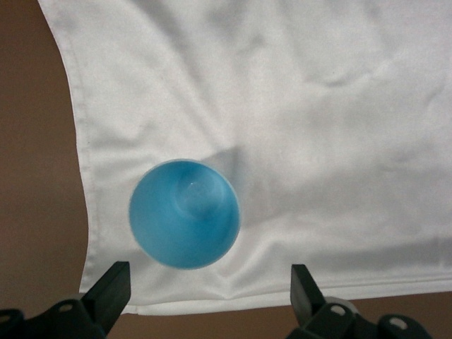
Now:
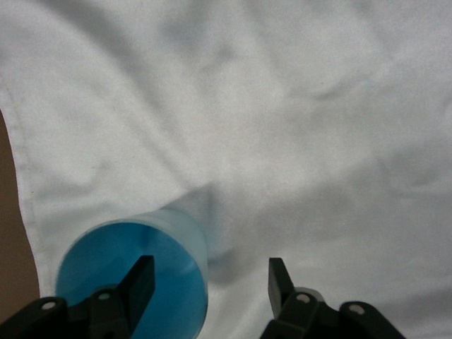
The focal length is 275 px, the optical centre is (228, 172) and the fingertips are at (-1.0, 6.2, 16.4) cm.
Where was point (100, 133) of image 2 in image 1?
[148, 97]
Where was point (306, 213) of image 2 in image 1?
[310, 177]
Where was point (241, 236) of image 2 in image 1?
[257, 190]
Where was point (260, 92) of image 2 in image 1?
[282, 75]
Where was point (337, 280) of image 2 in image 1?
[329, 232]
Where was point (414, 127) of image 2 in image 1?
[403, 115]
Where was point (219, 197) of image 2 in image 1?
[242, 158]
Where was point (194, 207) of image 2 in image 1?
[221, 165]
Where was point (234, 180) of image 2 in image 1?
[255, 145]
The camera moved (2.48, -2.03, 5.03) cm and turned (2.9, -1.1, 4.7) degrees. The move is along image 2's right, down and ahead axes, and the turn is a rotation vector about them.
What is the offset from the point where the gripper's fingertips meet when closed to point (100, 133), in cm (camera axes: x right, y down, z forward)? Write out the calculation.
Match in image 1: (148, 97)
Lens distortion: small
Without the rotation = (148, 97) rotated by (-2.9, 1.1, -4.7) degrees = (149, 119)
Shift in x = 149 − 100 = 49 px
Pixels from centre = 149 − 228 = -79 px
Depth = (focal length × move right − pixels from centre × move ahead) / shift = (275 × 2.48 − (-79) × 5.03) / 49 = (682 − (-397.37)) / 49 = 1079.37 / 49 = 22.0 cm
Right of the camera = (x − centre x) × depth / focal length = (100 − 228) × 22.0 / 275 = -10.2 cm
Down from the camera = (y − centre y) × depth / focal length = (133 − 172) × 22.0 / 275 = -3.1 cm
From the fingertips = (right, down, depth) − fingertips = (-10.2, -3.1, 22.0) − (-1.0, 6.2, 16.4) = (-9.2, -9.3, 5.6) cm
Between the fingers? no
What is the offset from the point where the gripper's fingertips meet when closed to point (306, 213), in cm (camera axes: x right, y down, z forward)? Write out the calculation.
Match in image 1: (310, 177)
Lens distortion: small
Without the rotation = (310, 177) rotated by (-2.9, 1.1, -4.7) degrees = (317, 184)
Shift in y = 184 − 213 = -29 px
Pixels from centre = 184 − 172 = 12 px
Depth = (focal length × move down − pixels from centre × move ahead) / shift = (275 × (-2.03) − 12 × 5.03) / (-29) = (-558.25 − 60.36) / (-29) = -618.61 / (-29) = 21.3 cm
Right of the camera = (x − centre x) × depth / focal length = (306 − 228) × 21.3 / 275 = 6.0 cm
Down from the camera = (y − centre y) × depth / focal length = (213 − 172) × 21.3 / 275 = 3.2 cm
From the fingertips = (right, down, depth) − fingertips = (6.0, 3.2, 21.3) − (-1.0, 6.2, 16.4) = (7.0, -3.0, 4.9) cm
Between the fingers? no
